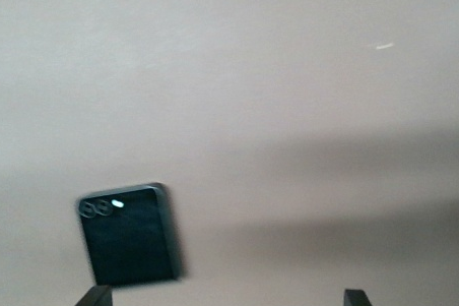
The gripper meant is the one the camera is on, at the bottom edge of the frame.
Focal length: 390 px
Fingertips: closer than 30 centimeters to the small black flip phone? True or false?
true
